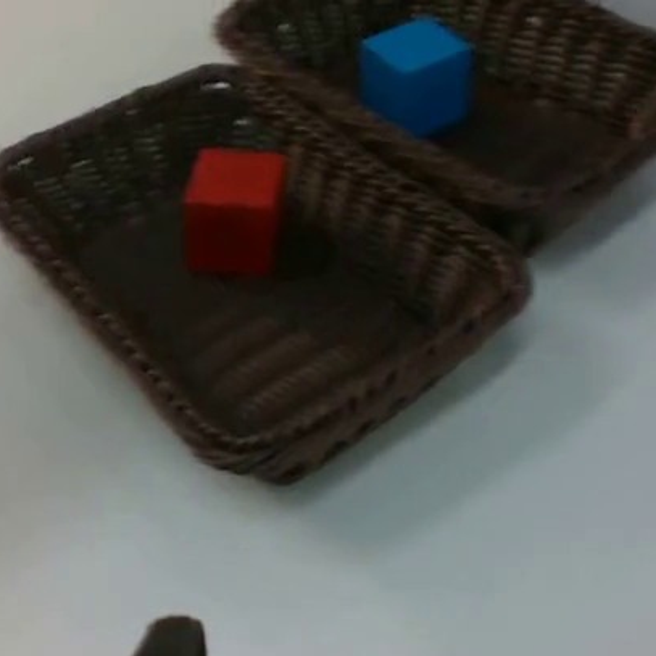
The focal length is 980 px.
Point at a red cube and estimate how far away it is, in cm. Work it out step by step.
Location: (236, 211)
Opposite edges: (225, 274), (239, 148)
Apparent size = sqrt((239 - 225)**2 + (274 - 148)**2) = 127 px
Actual size ~ 7.2 cm
Depth = focal length * actual size / apparent size = 980 * 7.2 / 127 = 55.6 cm
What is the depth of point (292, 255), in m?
0.580
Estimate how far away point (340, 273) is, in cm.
56.6
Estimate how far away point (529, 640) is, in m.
0.423
